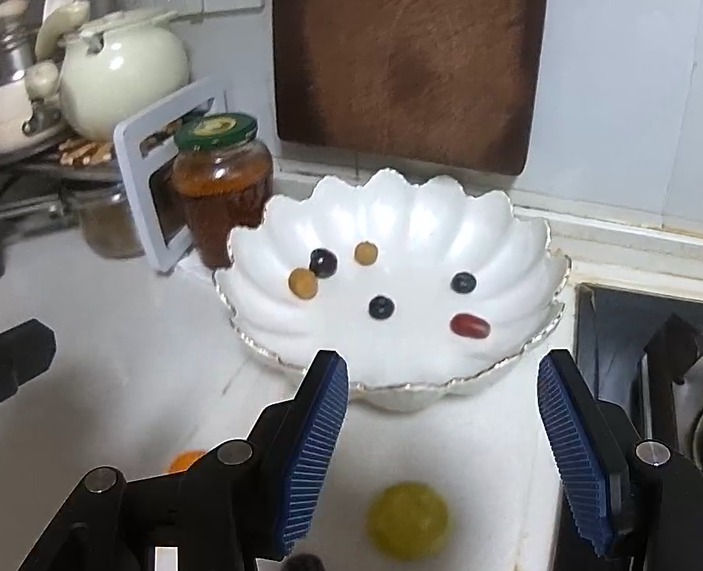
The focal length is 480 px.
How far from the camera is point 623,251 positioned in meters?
0.43

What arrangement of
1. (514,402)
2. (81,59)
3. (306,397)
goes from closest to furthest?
(306,397), (514,402), (81,59)

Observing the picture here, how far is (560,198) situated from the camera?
447mm

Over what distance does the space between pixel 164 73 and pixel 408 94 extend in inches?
10.23

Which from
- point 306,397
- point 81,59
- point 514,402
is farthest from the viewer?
point 81,59

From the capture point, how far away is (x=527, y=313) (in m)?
0.37

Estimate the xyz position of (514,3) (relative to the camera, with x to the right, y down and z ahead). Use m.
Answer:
(0.127, -0.231, 0.326)

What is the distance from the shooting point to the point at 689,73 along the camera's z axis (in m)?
0.32

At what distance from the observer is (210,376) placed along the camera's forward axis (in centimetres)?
37.7

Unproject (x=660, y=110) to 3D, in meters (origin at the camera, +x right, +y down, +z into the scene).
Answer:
(0.279, -0.158, 0.349)

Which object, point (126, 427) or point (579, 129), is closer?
point (126, 427)

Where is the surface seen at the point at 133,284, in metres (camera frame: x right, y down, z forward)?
(-0.237, 0.004, 0.481)

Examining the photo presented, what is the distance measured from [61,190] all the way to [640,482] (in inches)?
22.78

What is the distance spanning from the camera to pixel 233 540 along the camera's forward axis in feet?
0.21

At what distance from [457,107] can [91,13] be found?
553 mm

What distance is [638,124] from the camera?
367 mm

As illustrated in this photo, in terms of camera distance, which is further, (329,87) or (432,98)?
(329,87)

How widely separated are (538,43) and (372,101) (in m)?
0.17

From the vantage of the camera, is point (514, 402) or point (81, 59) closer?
point (514, 402)

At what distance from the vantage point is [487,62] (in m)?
0.37

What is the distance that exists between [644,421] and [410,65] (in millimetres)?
356

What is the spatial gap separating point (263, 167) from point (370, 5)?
179 mm

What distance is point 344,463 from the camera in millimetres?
309
